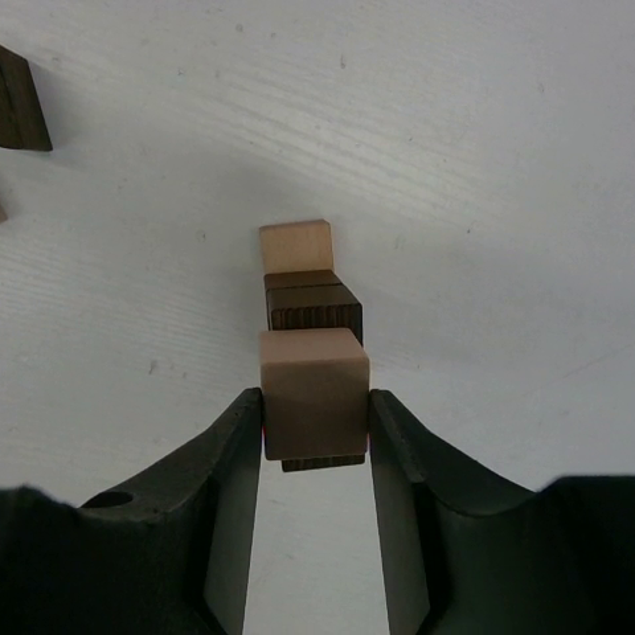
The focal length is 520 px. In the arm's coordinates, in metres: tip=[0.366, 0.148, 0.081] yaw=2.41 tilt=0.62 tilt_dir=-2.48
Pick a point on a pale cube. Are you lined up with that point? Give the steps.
Pale cube: pixel (314, 379)
Going straight down, the gripper lands at: (319, 388)
Error right in the picture ~ -0.002 m
Error up in the picture ~ 0.006 m
Picture right, in the arm's axes = (cos(yaw), sin(yaw)) = (cos(2.41), sin(2.41)) = (-0.744, 0.668)
Picture up, in the arm's axes = (-sin(yaw), cos(yaw)) = (-0.668, -0.744)
Move = error right * picture right + error up * picture up = -0.002 * (-0.744, 0.668) + 0.006 * (-0.668, -0.744) = (-0.003, -0.006) m
Goal = tip + move = (0.366, 0.148) + (-0.003, -0.006) = (0.363, 0.142) m
Length of the move = sqrt((-0.003)**2 + (-0.006)**2) = 0.007 m
Lined up (within 0.02 m)? 0.007 < 0.02, so yes
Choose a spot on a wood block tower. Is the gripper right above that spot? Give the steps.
Wood block tower: pixel (311, 304)
Going straight down, the gripper lands at: (319, 388)
Error right in the picture ~ 0.001 m
Error up in the picture ~ 0.018 m
Picture right, in the arm's axes = (cos(yaw), sin(yaw)) = (cos(2.41), sin(2.41)) = (-0.744, 0.668)
Picture up, in the arm's axes = (-sin(yaw), cos(yaw)) = (-0.668, -0.744)
Move = error right * picture right + error up * picture up = 0.001 * (-0.744, 0.668) + 0.018 * (-0.668, -0.744) = (-0.013, -0.013) m
Goal = tip + move = (0.366, 0.148) + (-0.013, -0.013) = (0.353, 0.135) m
Length of the move = sqrt((-0.013)**2 + (-0.013)**2) = 0.018 m
Lined up (within 0.02 m)? 0.018 < 0.02, so yes
